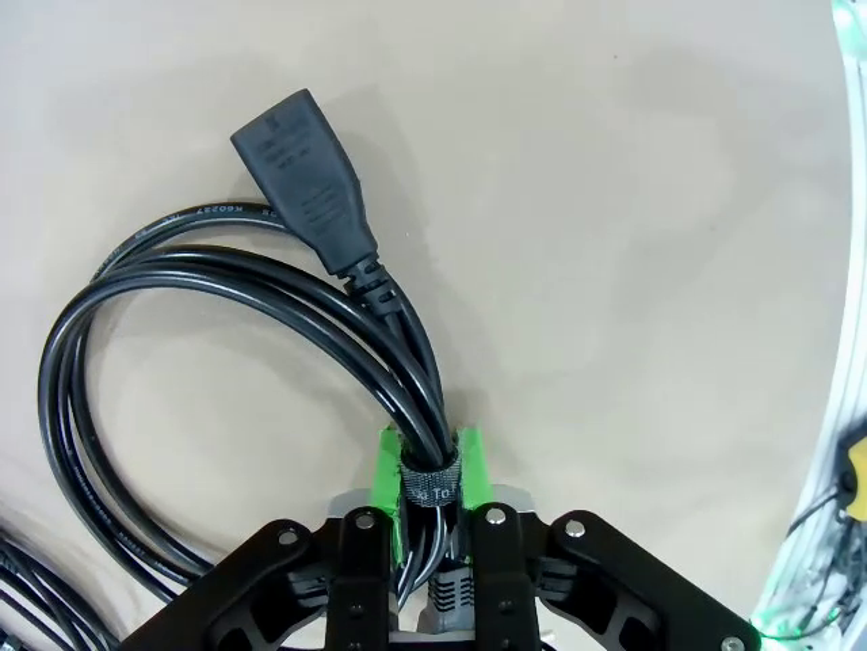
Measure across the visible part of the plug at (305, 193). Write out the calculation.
Actual size ≈ 2.2 cm
Endpoints: (275, 212), (352, 166)
Size in pixels = sqrt((352 - 275)^2 + (212 - 166)^2) = 90 px
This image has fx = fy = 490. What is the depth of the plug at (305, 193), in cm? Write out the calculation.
Depth = focal length * actual size / size in pixels = 490 * 2.2 / 90 = 12.0 cm
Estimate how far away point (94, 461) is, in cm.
14.8
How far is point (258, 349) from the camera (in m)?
0.146
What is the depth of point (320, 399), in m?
0.153
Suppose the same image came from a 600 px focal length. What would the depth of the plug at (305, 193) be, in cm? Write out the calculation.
Depth = focal length * actual size / size in pixels = 600 * 2.2 / 90 = 14.7 cm
